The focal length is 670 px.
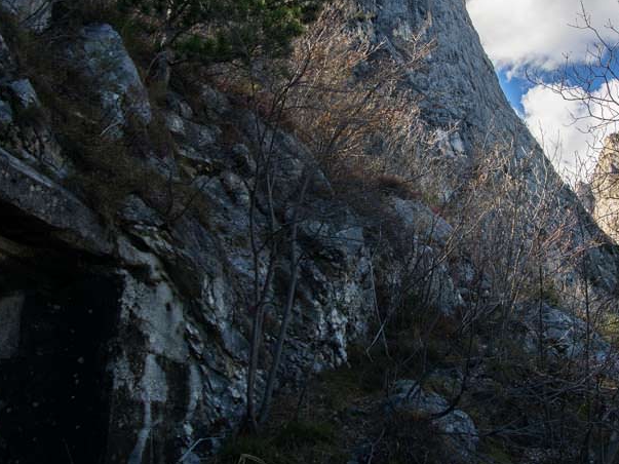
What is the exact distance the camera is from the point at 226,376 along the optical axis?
5.25 metres

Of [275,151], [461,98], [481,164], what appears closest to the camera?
[275,151]

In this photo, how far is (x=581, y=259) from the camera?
9424 mm

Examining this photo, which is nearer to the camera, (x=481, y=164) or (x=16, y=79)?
(x=16, y=79)

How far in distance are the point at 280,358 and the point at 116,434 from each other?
1.76m

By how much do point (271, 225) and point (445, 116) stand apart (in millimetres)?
15974

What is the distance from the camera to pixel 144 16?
739 centimetres

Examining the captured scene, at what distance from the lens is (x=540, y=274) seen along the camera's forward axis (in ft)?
22.3

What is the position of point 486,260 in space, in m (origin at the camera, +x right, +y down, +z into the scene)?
(2.14, 0.34, 7.90)

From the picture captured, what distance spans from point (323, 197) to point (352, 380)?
82.8 inches

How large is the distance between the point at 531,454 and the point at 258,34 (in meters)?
5.08

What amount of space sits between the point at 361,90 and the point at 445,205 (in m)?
3.03

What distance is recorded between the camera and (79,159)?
4.87 meters

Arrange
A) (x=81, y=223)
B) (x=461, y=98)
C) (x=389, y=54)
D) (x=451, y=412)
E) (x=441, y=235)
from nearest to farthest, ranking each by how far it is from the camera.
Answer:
(x=81, y=223) → (x=451, y=412) → (x=441, y=235) → (x=389, y=54) → (x=461, y=98)

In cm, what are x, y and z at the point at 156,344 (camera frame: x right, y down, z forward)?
(-102, 76, 477)

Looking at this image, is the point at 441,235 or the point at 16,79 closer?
the point at 16,79

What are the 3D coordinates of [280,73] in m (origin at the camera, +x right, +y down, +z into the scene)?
(-0.30, -1.75, 7.32)

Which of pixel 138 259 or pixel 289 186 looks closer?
pixel 138 259

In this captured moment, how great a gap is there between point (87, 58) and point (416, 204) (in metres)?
5.21

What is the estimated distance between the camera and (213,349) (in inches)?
206

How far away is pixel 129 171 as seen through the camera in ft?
16.8

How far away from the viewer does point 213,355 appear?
17.1ft

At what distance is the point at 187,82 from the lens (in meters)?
7.85
